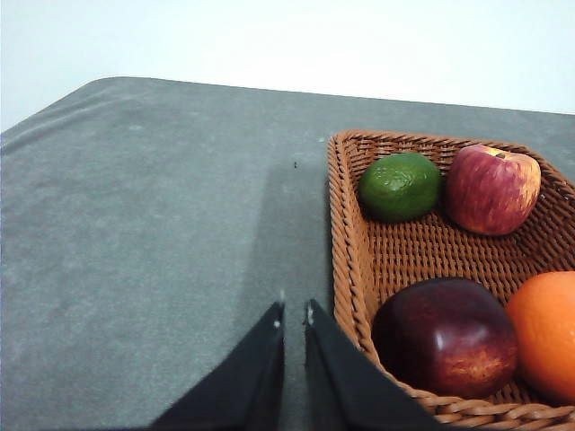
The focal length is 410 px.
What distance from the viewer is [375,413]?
7.2 cm

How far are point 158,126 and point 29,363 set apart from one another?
0.375 metres

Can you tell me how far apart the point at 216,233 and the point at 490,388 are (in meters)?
0.238

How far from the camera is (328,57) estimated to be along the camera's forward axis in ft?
2.264

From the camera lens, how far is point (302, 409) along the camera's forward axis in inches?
8.73

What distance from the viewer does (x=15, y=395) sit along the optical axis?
21.5cm

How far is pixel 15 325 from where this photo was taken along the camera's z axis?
25.4 centimetres

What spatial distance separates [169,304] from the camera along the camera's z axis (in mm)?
279

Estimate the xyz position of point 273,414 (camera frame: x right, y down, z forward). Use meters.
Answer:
(-0.006, 0.048, 0.100)

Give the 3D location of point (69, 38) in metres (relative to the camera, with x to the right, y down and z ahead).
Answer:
(-0.388, -0.299, 0.693)

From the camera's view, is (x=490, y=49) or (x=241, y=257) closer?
(x=241, y=257)

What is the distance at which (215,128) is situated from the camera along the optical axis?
0.554m

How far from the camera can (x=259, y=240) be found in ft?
1.143

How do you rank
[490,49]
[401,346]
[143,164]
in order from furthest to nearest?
[490,49] > [143,164] > [401,346]

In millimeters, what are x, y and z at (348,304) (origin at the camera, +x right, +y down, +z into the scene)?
(24, 44, 202)

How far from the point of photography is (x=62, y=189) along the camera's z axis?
0.394 metres

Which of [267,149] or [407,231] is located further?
[267,149]

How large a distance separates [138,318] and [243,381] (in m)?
0.210

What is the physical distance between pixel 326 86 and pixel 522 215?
47.1cm

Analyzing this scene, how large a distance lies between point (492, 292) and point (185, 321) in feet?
0.710

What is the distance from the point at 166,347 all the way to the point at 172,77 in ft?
1.933

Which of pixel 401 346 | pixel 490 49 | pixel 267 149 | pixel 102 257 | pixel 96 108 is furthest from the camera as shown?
pixel 490 49
